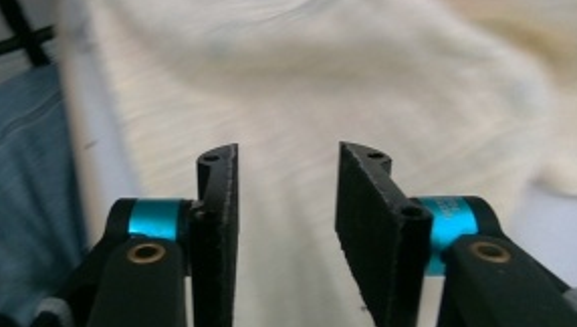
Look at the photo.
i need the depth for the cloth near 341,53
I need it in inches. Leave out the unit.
8.6
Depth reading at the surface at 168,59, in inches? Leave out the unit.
9.4
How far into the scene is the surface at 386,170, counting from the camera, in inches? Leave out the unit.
3.8
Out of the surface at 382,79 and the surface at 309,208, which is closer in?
surface at 309,208
